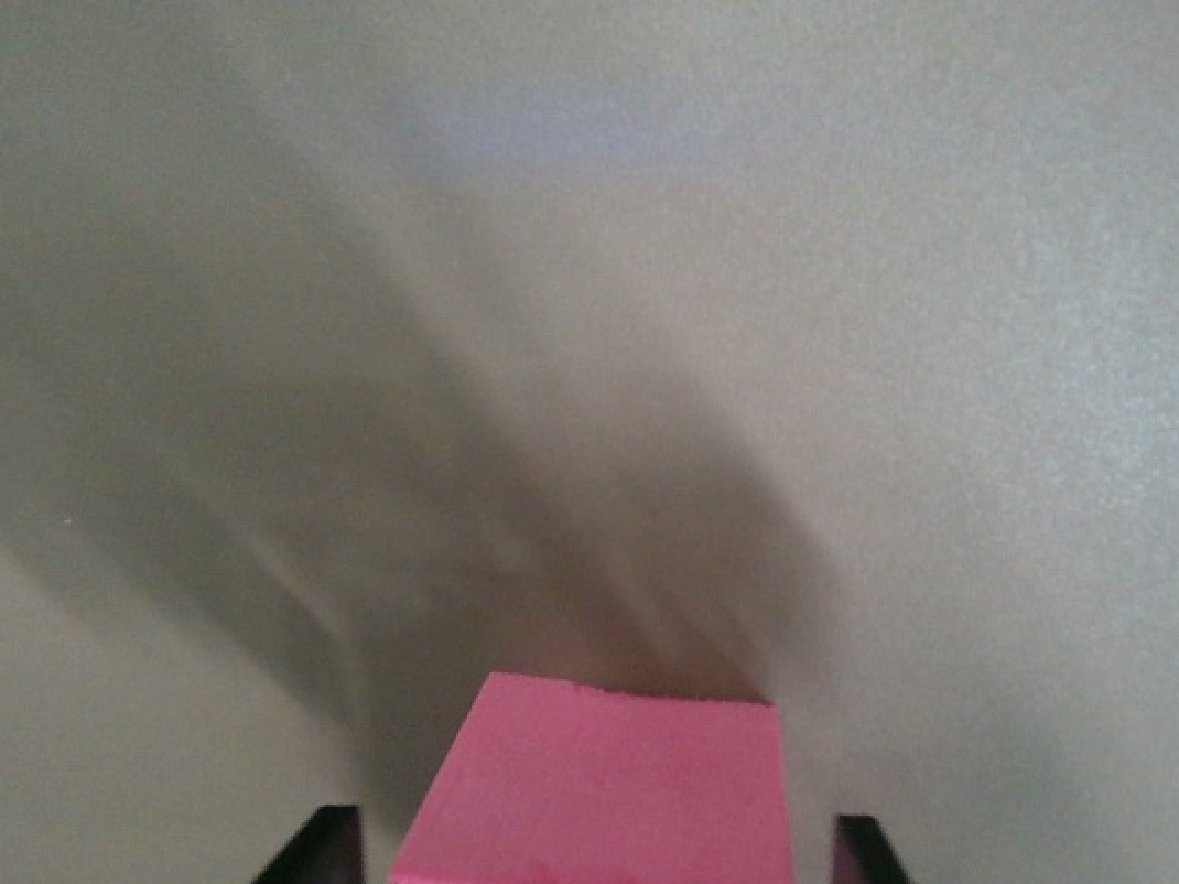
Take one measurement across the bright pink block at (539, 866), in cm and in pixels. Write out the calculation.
Physical size ≈ 6.0 cm
Edge pixels: (395, 866), (790, 866)
Apparent size = 790 - 395 = 395 px
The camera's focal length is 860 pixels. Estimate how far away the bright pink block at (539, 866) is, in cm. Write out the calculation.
Distance = focal length × physical size / apparent size = 860 × 6.0 / 395 = 13.1 cm
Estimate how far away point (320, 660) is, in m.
0.178
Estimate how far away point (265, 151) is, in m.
0.139
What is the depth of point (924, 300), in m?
0.139
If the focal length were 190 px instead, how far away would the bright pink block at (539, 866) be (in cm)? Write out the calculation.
Distance = focal length × physical size / apparent size = 190 × 6.0 / 395 = 2.9 cm
